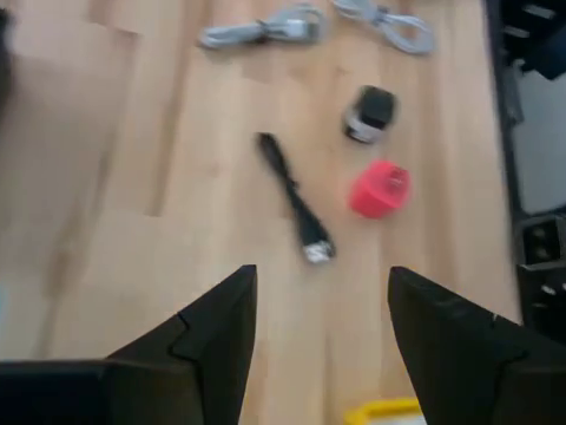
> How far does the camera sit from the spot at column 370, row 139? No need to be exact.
0.35 m
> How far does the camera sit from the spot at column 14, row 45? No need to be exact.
0.29 m
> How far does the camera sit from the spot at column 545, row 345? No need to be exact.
0.06 m
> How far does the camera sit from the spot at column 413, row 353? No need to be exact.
0.09 m
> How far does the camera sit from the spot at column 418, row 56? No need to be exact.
0.41 m
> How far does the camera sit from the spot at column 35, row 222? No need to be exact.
0.26 m
